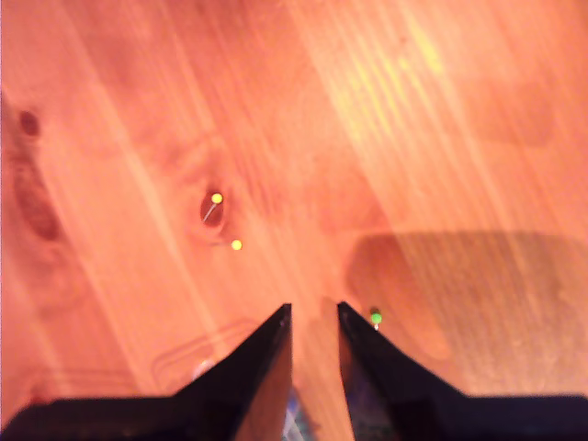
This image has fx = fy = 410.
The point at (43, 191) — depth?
Around 20.0 cm.
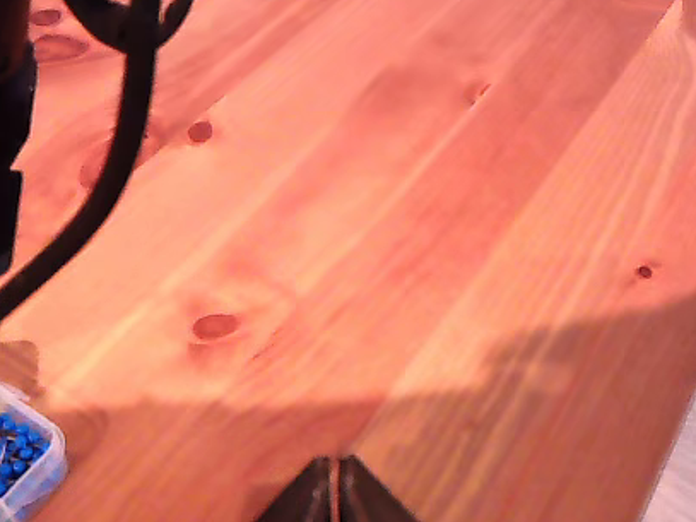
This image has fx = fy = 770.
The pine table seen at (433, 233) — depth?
Around 31.0 cm.
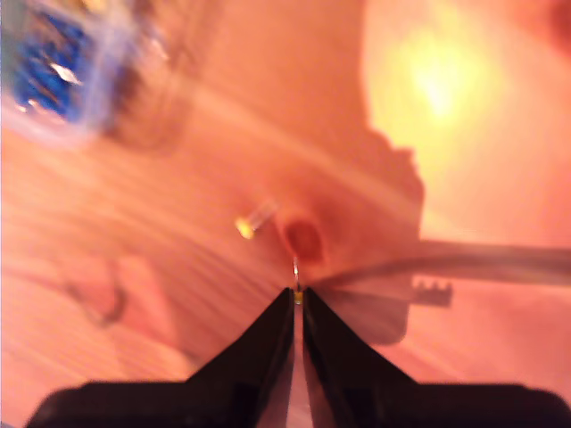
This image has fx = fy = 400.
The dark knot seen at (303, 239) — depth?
Around 12.7 cm.
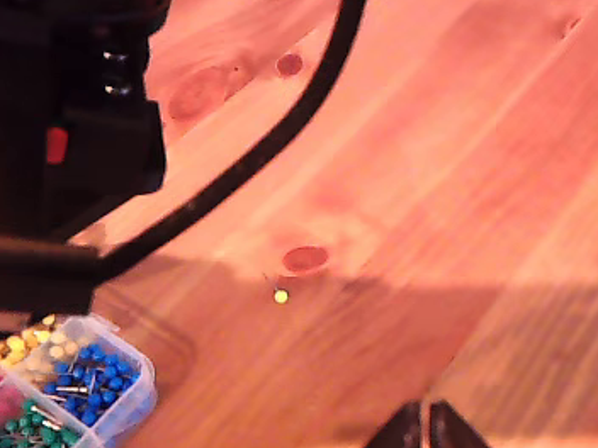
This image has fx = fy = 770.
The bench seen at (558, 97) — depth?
Around 32.0 cm.
